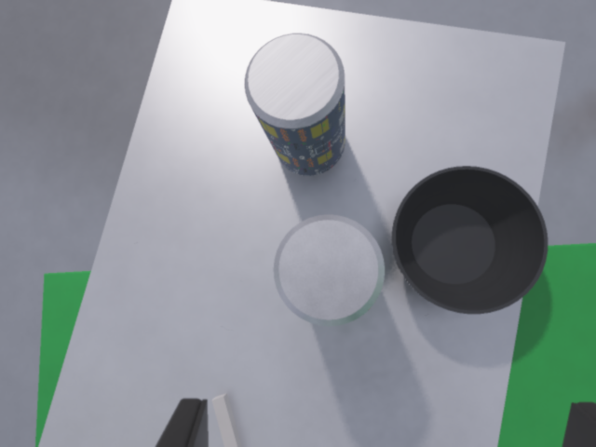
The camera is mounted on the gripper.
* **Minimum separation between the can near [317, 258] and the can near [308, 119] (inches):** 2.3
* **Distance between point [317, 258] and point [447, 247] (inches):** 6.2
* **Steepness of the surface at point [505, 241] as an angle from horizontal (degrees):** 52
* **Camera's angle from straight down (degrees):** 11
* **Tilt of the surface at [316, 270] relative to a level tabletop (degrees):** 0
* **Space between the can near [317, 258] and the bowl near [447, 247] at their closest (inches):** 0.6
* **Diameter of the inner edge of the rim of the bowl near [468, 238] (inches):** 4.2
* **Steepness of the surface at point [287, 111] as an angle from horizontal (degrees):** 0
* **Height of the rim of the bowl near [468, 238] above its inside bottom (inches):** 1.7
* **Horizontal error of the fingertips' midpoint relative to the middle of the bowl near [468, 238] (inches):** 4.3
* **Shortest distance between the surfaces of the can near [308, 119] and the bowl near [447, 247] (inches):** 2.6
